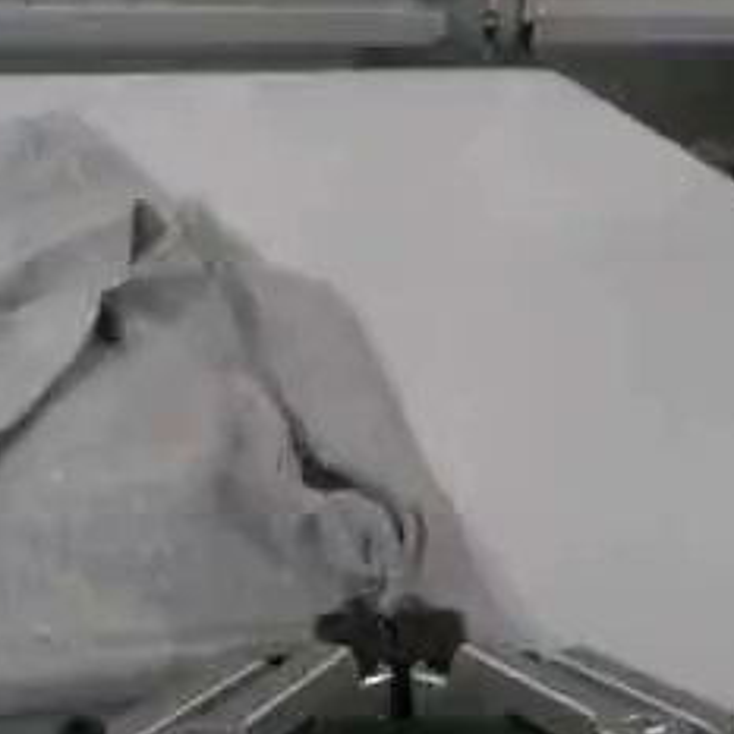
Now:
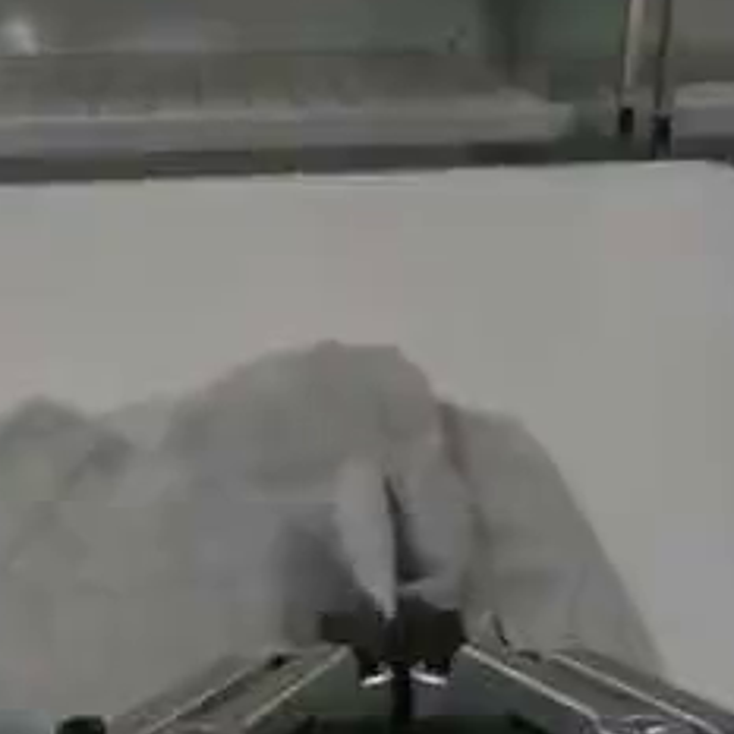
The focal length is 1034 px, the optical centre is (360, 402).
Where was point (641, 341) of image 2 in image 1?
[446, 226]
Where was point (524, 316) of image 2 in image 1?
[352, 204]
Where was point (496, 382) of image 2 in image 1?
[319, 257]
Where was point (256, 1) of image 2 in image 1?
out of view
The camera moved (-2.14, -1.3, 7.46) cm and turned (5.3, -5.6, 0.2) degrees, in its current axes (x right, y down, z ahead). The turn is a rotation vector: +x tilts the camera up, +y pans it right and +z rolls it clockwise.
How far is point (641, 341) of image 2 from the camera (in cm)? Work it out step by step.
Same point in image 1: (446, 226)
Lens distortion: small
With the camera's turn undone = (446, 226) rotated by (-5.3, 5.6, -0.2) degrees = (547, 321)
Shift in x = 547 - 641 = -94 px
Pixels from centre = 547 - 360 = 187 px
Depth = (focal length × move right - pixels from centre × move ahead) / shift = (1034 × (-2.14) - 187 × 7.46) / (-94) = (-2212.76 - 1395.02) / (-94) = -3607.78 / (-94) = 38.4 cm
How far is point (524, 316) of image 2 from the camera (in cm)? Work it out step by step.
Same point in image 1: (352, 204)
Lens distortion: small
With the camera's turn undone = (352, 204) rotated by (-5.3, 5.6, -0.2) degrees = (452, 301)
Shift in x = 452 - 524 = -72 px
Pixels from centre = 452 - 360 = 92 px
Depth = (focal length × move right - pixels from centre × move ahead) / shift = (1034 × (-2.14) - 92 × 7.46) / (-72) = (-2212.76 - 686.32) / (-72) = -2899.08 / (-72) = 40.3 cm
